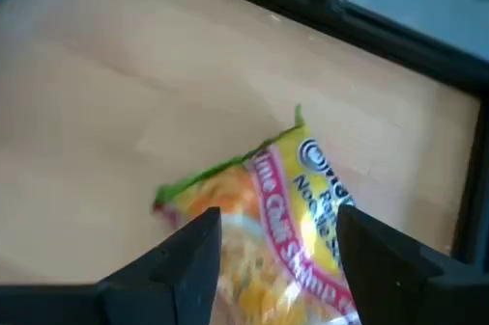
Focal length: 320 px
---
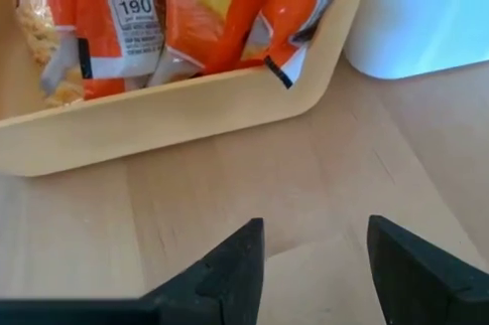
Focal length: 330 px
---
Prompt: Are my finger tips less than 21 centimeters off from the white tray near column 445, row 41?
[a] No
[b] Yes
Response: [b] Yes

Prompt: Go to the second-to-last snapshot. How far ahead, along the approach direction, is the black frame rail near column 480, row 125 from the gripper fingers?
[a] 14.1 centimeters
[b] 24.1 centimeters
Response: [a] 14.1 centimeters

